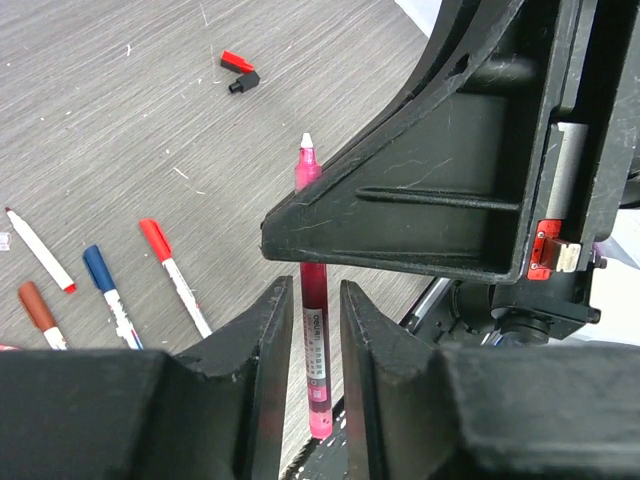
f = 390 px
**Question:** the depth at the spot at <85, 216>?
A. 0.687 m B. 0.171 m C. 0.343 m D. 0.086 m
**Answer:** C

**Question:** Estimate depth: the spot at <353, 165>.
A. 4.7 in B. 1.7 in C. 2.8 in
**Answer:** A

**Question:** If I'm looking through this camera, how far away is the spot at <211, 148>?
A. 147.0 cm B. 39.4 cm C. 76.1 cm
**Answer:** B

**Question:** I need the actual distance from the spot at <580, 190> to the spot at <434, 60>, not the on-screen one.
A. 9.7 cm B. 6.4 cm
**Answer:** B

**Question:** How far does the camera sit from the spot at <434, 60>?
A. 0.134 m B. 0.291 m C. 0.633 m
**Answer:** A

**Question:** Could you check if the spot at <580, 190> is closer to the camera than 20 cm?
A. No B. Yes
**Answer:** B

